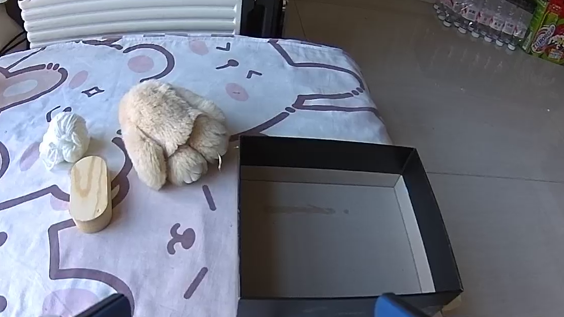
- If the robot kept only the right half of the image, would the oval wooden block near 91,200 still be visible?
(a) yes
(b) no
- (b)
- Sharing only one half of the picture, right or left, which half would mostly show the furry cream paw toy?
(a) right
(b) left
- (b)
